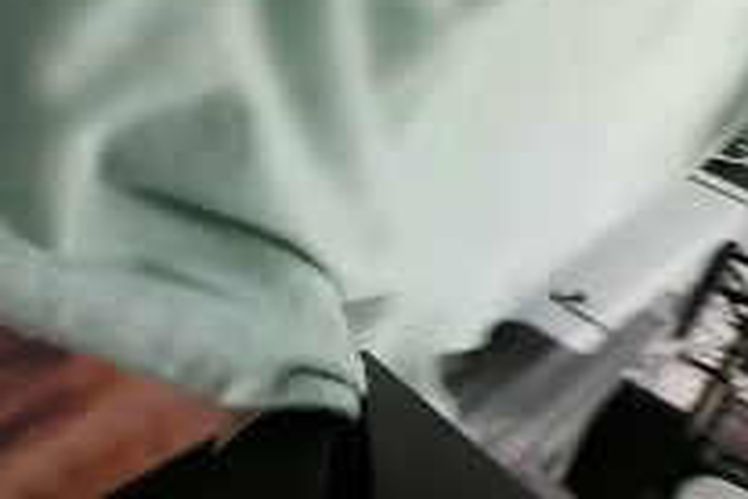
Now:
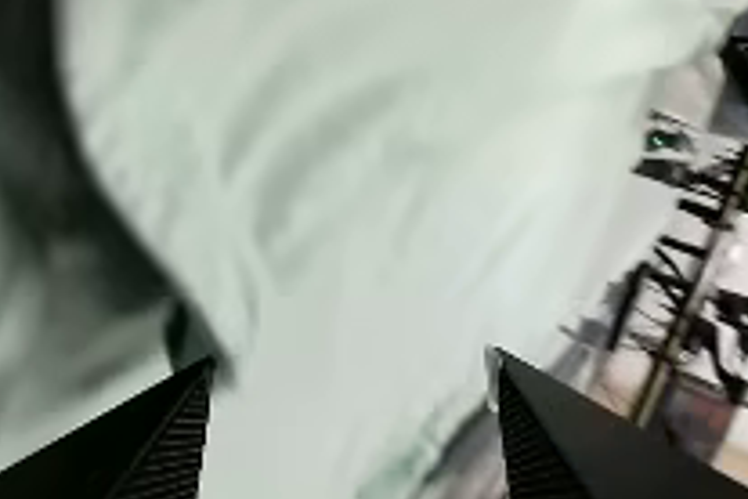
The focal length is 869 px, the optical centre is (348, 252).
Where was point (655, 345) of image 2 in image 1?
[715, 364]
